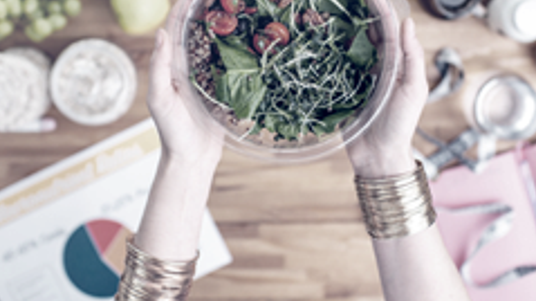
how far is the glass bowl of salad at (285, 48) from the clear plastic container at (263, 140) in real life
Use a full sentence. Answer: The 3D distance between the clear plastic container at (263, 140) and the glass bowl of salad at (285, 48) comes to 9.0cm.
the depth at the clear plastic container at (263, 140)? Use a full sentence. Answer: The camera is separated from the clear plastic container at (263, 140) by 55.5cm.
Estimate the real-world distance between pixel (364, 25) and pixel (25, 73). Tell me briefly. Answer: From pixel (364, 25) to pixel (25, 73) it is 41.2cm.
Let me know whether the glass bowl of salad at (285, 48) is farther from the camera than 20cm. Answer yes or no. Answer: yes
Pixel (292, 196) — depth? Tell me briefly. Answer: The estimated depth of pixel (292, 196) from the camera is 80.7cm.
Estimate how far from the lens pixel (364, 25) is. Tell me briefly. Answer: The camera is separated from pixel (364, 25) by 53.2cm.
Is pixel (200, 34) more in the foreground than pixel (25, 73)? Answer yes or no. Answer: yes
